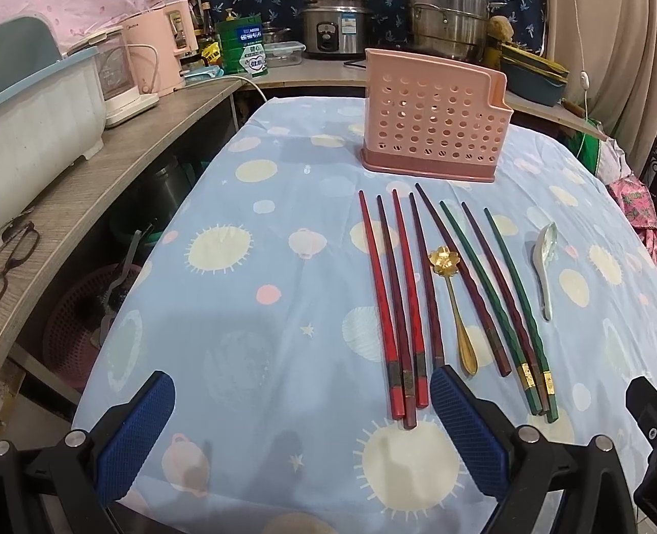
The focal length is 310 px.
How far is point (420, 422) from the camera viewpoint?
0.575ft

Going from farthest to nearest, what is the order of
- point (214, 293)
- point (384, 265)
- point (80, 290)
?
point (80, 290)
point (384, 265)
point (214, 293)

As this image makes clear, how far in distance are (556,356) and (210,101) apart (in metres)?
0.64

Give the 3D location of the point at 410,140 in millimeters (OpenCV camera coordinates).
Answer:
(99, -148, 339)

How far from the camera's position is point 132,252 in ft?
1.74

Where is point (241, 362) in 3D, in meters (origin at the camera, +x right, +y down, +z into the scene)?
(-0.059, 0.066, 0.204)

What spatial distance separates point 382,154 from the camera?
1.178 feet

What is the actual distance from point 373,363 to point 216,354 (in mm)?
110

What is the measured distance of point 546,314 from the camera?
0.749 ft

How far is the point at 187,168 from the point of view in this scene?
0.70m

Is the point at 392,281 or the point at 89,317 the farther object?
the point at 89,317

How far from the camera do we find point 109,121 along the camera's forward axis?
45.7cm

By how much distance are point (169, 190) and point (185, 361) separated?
53.1 cm

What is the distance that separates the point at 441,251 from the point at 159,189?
0.58 metres

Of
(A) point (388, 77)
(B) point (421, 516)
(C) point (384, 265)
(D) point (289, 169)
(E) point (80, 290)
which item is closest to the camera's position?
(B) point (421, 516)

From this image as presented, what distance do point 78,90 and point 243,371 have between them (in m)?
0.45

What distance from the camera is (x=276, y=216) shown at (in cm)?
31.0

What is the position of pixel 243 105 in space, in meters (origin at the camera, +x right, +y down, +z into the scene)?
(-0.221, -0.439, 0.746)

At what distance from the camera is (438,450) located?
0.531 feet

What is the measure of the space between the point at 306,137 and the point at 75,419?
0.44m

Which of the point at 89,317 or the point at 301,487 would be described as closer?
the point at 301,487

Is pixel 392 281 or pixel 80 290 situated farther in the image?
pixel 80 290

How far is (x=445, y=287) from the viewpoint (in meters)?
0.25
